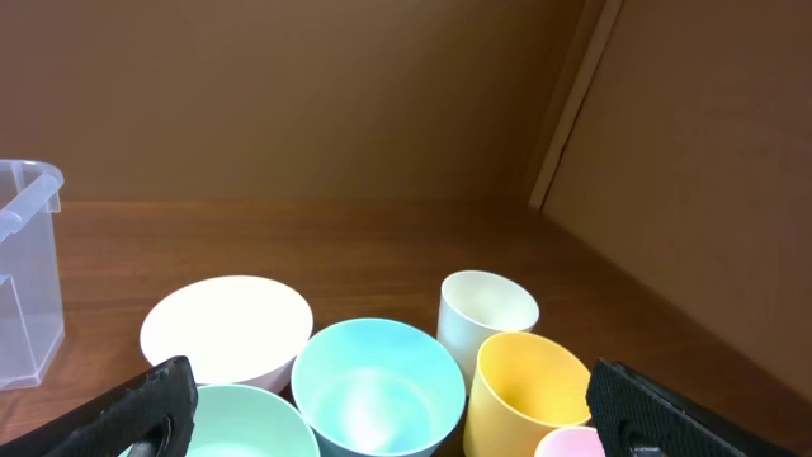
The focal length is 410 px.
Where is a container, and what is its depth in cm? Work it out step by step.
Location: (32, 323)
Endpoints: (31, 161), (31, 386)
Size in the image = 386 - 161 = 225 px
True size ≈ 15.8 cm
Depth = focal length * true size / size in the image = 410 * 15.8 / 225 = 28.8 cm
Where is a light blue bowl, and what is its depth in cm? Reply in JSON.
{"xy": [376, 381], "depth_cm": 33.6}
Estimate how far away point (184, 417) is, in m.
0.089
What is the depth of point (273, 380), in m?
0.285
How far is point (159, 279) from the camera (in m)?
0.413
